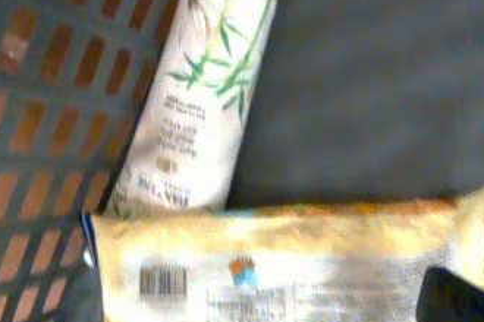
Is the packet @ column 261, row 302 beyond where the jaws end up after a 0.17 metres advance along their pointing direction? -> no
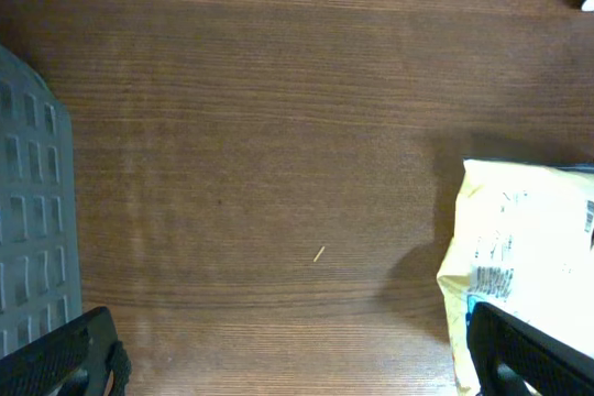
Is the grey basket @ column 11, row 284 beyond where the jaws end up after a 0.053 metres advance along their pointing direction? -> yes
